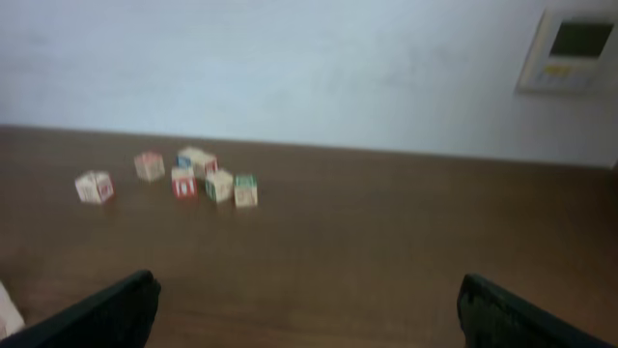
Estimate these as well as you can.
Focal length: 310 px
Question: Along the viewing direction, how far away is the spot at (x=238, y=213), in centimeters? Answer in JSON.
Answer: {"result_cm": 42.4}

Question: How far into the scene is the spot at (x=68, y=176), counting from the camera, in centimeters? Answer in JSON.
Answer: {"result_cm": 48.3}

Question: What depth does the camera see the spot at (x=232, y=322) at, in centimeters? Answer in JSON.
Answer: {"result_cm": 27.9}

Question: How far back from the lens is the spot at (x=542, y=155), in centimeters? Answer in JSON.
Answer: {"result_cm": 61.4}

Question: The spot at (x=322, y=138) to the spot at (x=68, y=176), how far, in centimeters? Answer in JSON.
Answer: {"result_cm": 43.4}

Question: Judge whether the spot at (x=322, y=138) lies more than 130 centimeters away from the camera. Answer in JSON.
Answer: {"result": false}

